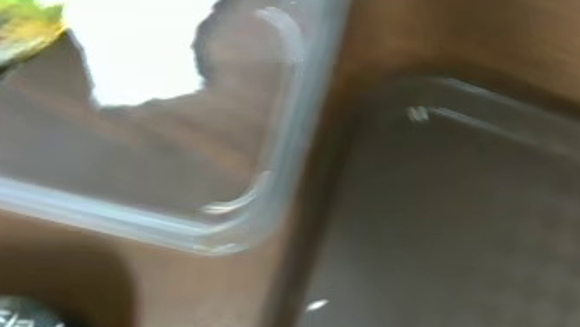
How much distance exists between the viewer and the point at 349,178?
0.870ft

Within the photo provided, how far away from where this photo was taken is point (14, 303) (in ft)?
0.854

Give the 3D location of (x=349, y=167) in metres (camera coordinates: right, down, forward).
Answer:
(0.029, 0.002, 0.266)

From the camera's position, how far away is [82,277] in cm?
26.5

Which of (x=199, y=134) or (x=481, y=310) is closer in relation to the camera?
(x=481, y=310)

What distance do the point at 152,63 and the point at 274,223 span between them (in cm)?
8.9

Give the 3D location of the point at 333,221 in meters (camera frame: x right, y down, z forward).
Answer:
(0.021, 0.027, 0.262)

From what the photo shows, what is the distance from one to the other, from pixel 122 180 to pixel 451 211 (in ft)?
0.502

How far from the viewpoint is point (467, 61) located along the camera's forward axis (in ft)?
0.897

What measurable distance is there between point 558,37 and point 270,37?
144 mm

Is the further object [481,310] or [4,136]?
[4,136]

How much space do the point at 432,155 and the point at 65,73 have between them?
6.94 inches

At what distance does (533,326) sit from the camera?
0.247 metres

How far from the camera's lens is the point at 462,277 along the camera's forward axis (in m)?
0.253

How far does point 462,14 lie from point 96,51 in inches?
6.81

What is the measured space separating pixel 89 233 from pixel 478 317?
0.593ft

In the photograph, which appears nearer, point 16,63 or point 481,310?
point 481,310

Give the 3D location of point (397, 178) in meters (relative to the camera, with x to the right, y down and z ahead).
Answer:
(0.051, 0.007, 0.264)

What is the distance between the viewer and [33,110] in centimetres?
27.8

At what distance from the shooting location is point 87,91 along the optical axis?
0.278 meters

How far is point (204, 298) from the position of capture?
26.0 centimetres
